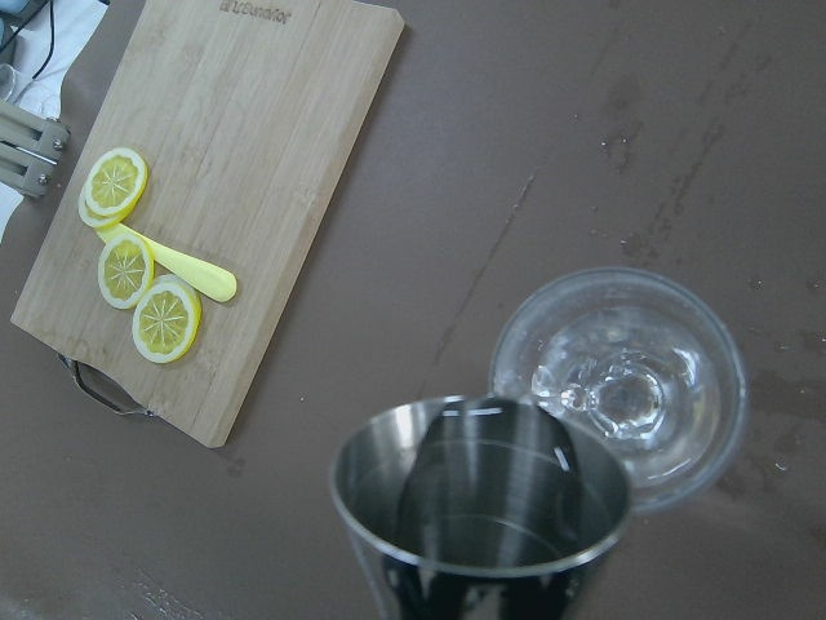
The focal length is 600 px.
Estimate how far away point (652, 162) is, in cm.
34.8
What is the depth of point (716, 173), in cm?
33.4
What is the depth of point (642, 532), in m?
0.322
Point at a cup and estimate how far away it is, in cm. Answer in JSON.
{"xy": [483, 509], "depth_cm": 19.9}
